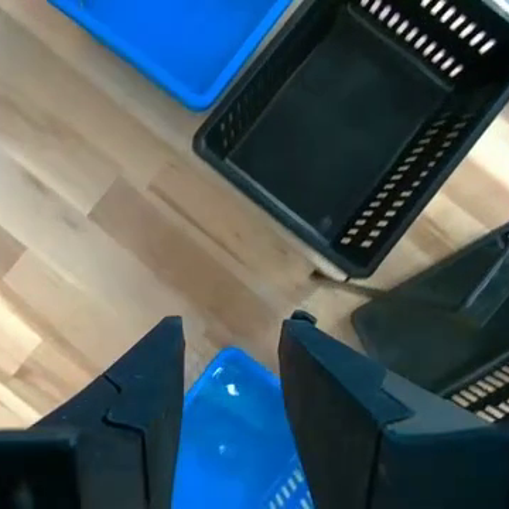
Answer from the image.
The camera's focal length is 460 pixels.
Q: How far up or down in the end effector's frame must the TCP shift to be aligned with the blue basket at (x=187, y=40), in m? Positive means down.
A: -0.084
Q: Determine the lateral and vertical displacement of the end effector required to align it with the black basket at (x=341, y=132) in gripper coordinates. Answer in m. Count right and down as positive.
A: +0.087, -0.027
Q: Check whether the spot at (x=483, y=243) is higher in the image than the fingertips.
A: yes
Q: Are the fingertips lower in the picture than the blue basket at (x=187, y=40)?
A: yes
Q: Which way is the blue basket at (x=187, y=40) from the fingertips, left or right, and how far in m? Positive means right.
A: -0.013
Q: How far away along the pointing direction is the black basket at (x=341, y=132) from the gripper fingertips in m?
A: 0.209
